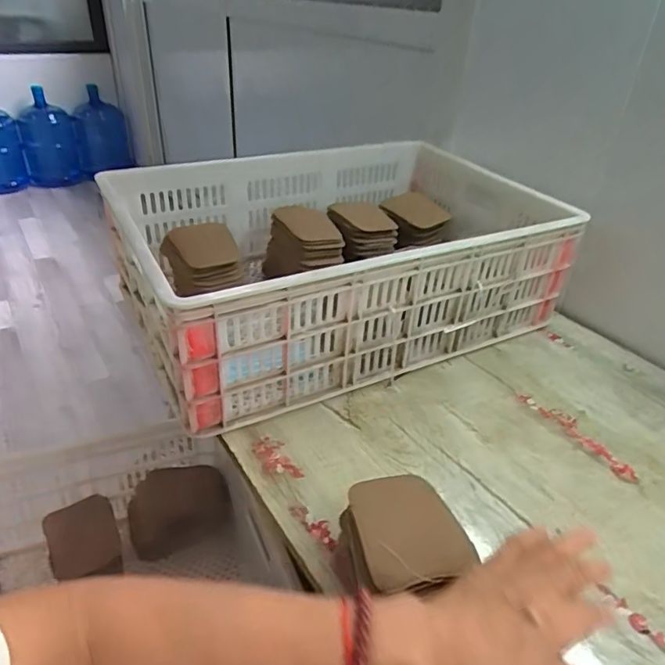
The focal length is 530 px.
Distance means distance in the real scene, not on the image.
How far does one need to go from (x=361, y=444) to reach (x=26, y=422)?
127.3cm

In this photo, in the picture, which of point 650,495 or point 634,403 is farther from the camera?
point 634,403

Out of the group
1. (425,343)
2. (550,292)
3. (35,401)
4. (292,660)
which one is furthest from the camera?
(35,401)

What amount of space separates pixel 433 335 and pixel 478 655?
47.5 centimetres

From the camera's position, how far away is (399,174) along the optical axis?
109.2 centimetres

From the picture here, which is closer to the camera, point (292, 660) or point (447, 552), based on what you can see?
point (292, 660)

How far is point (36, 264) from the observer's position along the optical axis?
2433 mm

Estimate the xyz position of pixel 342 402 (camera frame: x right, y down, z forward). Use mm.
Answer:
(13, 91, 683)

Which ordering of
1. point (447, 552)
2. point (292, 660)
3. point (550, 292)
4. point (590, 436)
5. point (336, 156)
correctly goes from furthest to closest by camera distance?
point (336, 156) > point (550, 292) > point (590, 436) > point (447, 552) > point (292, 660)

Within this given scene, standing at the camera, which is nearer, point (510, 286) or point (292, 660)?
point (292, 660)

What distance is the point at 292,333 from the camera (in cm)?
59.5

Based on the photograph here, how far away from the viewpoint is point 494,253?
2.283 feet

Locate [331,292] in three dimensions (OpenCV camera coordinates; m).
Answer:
(-0.001, -0.045, 0.589)

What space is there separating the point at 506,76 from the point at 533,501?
95.9cm

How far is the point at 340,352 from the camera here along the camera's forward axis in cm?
65.3

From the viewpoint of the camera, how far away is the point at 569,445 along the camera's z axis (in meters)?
0.636

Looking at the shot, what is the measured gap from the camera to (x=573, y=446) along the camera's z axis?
636 mm

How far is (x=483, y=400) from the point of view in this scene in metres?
0.697

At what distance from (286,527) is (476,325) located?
426 mm

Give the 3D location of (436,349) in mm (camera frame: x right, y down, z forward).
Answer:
(148, 24, 749)

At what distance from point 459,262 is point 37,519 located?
734 mm

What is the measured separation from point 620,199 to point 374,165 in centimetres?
44.8

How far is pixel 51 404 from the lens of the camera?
1.541 meters
